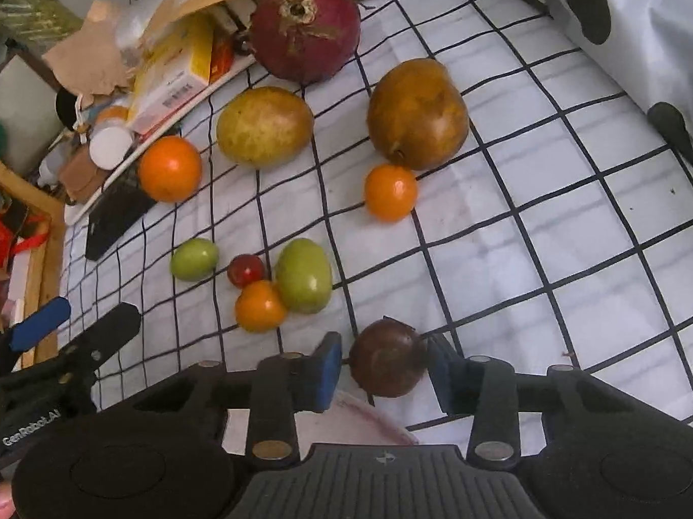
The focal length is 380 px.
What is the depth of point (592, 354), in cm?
13.5
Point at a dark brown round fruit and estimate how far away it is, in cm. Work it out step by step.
Position in the image: (387, 356)
Edge pixels: (358, 335), (417, 382)
Size in pixels = sqrt((417 - 358)^2 + (382 - 335)^2) = 75 px
Real size ≈ 3.1 cm
Distance = focal length * real size / size in pixels = 380 * 3.1 / 75 = 15.7 cm
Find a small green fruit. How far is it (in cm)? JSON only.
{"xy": [193, 260], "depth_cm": 22.2}
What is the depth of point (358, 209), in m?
0.20
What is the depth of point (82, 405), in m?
0.11
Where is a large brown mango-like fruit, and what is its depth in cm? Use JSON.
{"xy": [418, 112], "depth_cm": 16.4}
